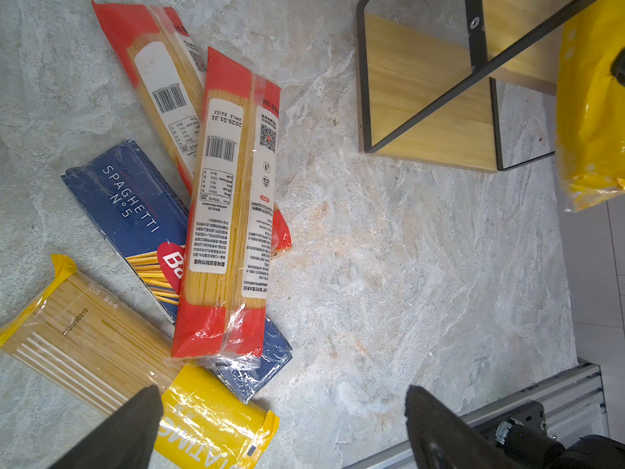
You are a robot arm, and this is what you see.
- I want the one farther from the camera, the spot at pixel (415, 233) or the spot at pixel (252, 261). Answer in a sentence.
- As for the spot at pixel (415, 233) and the spot at pixel (252, 261), the farther away is the spot at pixel (415, 233).
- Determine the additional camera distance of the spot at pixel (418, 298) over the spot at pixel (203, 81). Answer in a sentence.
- Relative to the spot at pixel (203, 81), the spot at pixel (418, 298) is further back by 0.141 metres.
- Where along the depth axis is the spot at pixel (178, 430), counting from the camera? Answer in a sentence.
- The distance from the camera to the spot at pixel (178, 430) comes out to 0.232 metres.
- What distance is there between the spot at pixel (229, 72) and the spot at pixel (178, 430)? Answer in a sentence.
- The straight-line distance between the spot at pixel (229, 72) and the spot at pixel (178, 430) is 0.339 metres.
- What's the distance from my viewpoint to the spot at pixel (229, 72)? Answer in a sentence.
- The distance from the camera to the spot at pixel (229, 72) is 0.271 metres.
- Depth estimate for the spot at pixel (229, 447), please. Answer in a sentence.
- The image puts the spot at pixel (229, 447) at a depth of 0.250 metres.
